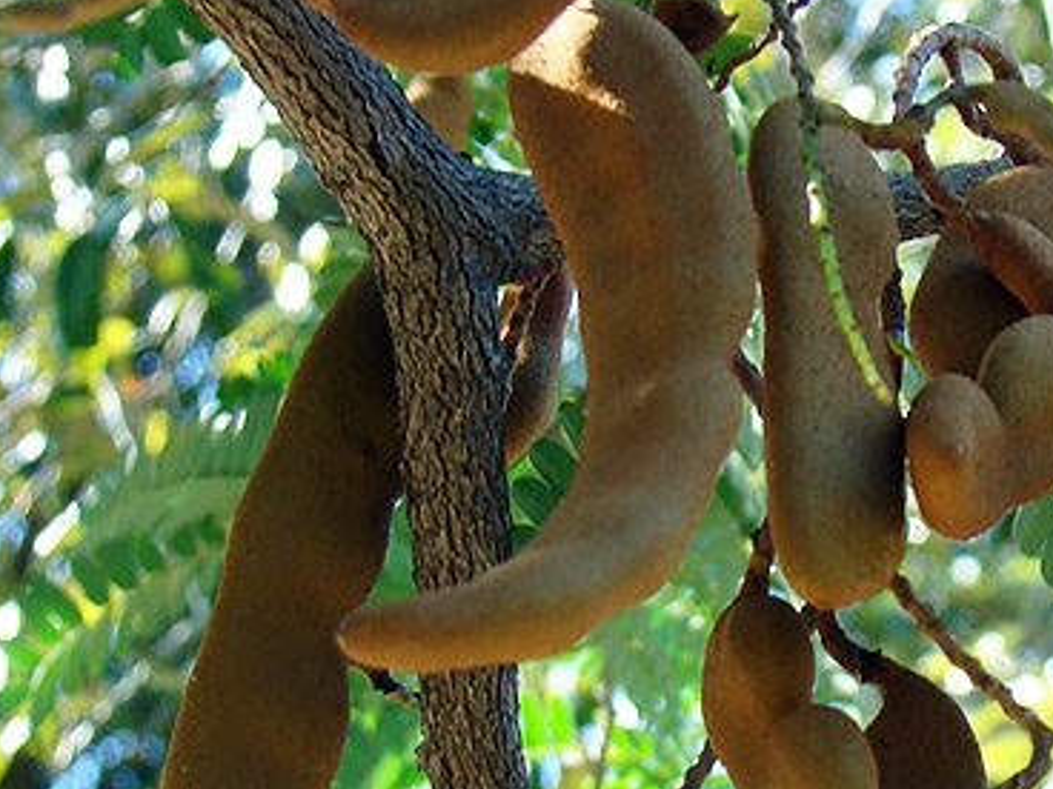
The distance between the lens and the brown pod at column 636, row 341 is 55.9 cm.
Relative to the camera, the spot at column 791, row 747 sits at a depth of 60.1 cm.
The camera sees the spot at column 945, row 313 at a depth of 61.7 cm.
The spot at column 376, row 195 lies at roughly 67.8 cm from the camera.
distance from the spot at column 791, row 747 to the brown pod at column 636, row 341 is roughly 8.1 cm
